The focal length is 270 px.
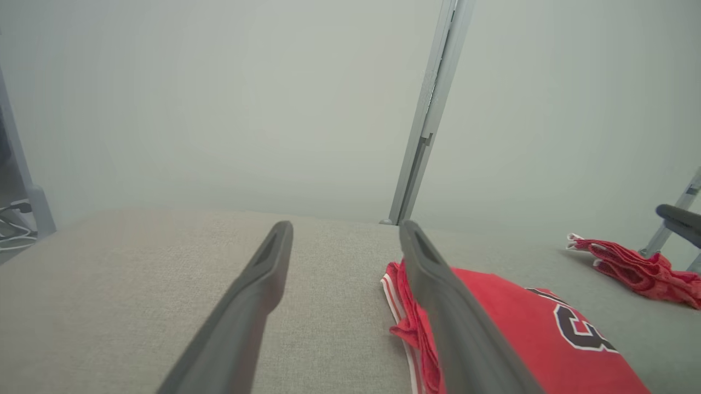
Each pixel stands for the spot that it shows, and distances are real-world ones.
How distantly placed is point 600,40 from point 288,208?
33.07 inches

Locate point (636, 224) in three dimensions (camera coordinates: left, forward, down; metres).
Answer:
(-0.925, 0.820, 0.105)

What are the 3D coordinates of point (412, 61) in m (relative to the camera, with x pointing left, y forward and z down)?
(-0.142, 0.581, -0.281)

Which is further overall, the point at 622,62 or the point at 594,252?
the point at 622,62

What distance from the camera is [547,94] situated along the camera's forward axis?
2.106 feet

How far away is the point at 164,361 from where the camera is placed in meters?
0.206

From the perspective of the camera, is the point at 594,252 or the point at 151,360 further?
the point at 594,252

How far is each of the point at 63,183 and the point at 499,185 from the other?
109.8 centimetres

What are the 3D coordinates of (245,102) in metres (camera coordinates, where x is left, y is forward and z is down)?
(0.223, 0.591, -0.195)

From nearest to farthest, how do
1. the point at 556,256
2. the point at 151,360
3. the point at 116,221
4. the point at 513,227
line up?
the point at 151,360
the point at 116,221
the point at 556,256
the point at 513,227

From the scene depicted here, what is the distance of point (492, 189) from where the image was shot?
2.471 feet

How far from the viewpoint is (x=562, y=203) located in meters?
0.780

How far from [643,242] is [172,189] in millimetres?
1436

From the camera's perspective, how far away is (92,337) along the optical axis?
21.4 centimetres

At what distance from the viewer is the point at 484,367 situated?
0.054 m

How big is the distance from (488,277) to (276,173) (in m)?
0.524

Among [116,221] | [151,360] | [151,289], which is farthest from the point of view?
[116,221]

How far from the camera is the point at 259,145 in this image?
636 millimetres

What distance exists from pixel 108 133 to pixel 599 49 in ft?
3.695

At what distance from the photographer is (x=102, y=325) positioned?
0.741 ft

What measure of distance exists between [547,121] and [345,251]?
25.69 inches

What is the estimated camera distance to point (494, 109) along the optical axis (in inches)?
25.78

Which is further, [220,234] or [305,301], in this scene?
[220,234]
